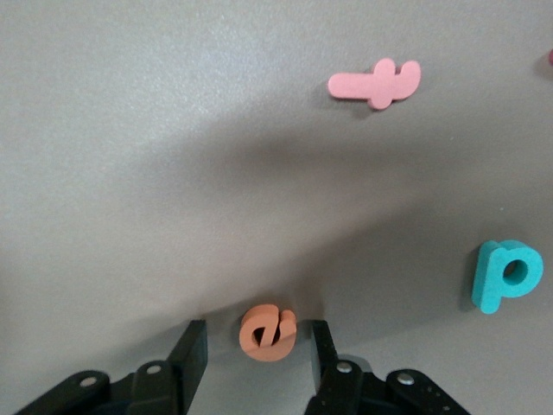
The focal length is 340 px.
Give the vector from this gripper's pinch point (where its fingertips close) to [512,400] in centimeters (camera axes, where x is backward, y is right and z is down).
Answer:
(-0.3, 12.8, 3.3)

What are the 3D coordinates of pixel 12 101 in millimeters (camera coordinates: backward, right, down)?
(-129, -104, -43)

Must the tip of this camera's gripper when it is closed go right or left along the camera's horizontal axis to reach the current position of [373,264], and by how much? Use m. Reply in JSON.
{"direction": "right", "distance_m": 0.052}

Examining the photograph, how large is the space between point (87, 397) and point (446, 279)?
14.4 centimetres

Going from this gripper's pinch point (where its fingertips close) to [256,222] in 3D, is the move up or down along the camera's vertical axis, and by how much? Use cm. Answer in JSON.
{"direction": "up", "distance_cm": 5.7}

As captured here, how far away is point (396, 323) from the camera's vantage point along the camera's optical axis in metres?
0.15

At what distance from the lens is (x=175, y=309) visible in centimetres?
15.3

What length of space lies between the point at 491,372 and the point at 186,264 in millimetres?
156

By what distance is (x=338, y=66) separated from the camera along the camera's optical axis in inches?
4.98

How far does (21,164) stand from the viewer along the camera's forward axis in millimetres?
136

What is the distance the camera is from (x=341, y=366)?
115mm

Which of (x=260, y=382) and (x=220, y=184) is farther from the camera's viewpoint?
(x=260, y=382)

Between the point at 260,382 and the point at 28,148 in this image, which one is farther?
the point at 260,382

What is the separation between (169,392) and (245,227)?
0.07m

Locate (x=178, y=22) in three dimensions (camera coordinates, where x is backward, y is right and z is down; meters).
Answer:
(-0.122, -0.037, -0.070)

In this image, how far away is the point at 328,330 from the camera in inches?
5.67

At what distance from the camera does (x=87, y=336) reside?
15.6 cm

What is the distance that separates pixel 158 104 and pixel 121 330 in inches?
4.11

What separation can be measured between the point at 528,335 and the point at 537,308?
1.5cm

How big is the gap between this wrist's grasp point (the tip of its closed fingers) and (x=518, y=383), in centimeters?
13.1

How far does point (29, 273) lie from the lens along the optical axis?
0.15m

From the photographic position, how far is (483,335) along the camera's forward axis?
15.8cm

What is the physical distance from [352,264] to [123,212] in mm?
101

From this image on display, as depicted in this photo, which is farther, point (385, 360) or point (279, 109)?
point (385, 360)

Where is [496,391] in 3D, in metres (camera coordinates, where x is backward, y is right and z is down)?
(-0.166, 0.108, 0.090)
